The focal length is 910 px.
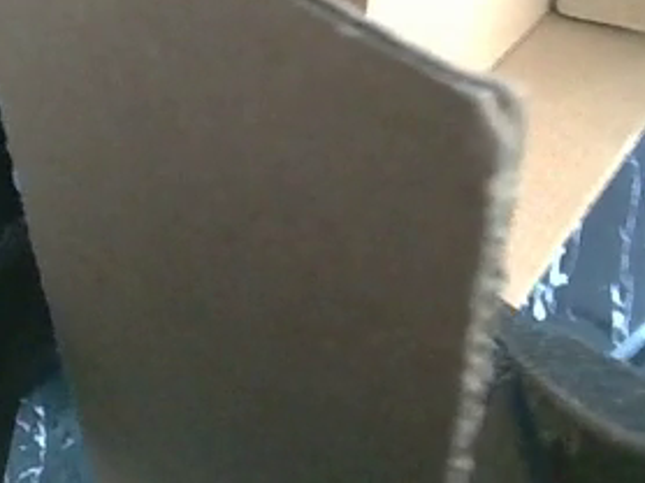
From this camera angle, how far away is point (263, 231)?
8.2 cm

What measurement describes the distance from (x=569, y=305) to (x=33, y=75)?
433 mm

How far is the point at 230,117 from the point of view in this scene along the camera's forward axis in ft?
0.253

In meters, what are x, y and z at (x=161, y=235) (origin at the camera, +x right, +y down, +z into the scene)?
(-0.017, -0.001, 0.095)

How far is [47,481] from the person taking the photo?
0.253 metres

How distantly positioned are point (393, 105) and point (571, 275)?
446 millimetres

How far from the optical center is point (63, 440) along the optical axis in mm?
255

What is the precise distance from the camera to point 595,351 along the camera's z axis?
99 mm

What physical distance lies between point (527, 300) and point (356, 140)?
1.318ft

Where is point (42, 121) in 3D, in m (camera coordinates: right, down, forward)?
(-0.031, -0.013, 0.098)

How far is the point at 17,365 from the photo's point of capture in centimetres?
13.8

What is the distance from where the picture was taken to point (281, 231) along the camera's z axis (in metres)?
0.080

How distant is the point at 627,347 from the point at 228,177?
1.710 ft

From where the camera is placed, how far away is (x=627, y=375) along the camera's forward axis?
0.095 meters

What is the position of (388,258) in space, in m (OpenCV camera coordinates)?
(0.005, 0.001, 0.073)

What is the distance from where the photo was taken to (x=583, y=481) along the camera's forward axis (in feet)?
0.242
